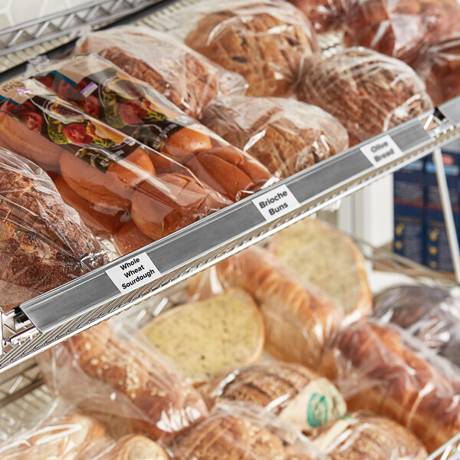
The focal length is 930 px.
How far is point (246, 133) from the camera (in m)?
1.259
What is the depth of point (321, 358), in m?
1.789
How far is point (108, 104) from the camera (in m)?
1.210
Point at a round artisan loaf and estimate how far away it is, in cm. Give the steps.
Location: (277, 131)
Edge pixels: (203, 113), (347, 146)
Size in pixels = √((347 - 203)² + (146 - 113)²) = 148 px
Real size ≈ 20.1 cm
Depth = focal length × real size / size in pixels = 930 × 20.1 / 148 = 126.3 cm
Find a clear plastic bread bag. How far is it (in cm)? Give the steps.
Location: (163, 65)
Edge pixels: (88, 33), (243, 93)
Size in pixels = √((243 - 88)² + (93 - 33)²) = 166 px
Real size ≈ 23.7 cm
Depth = focal length × real size / size in pixels = 930 × 23.7 / 166 = 132.8 cm
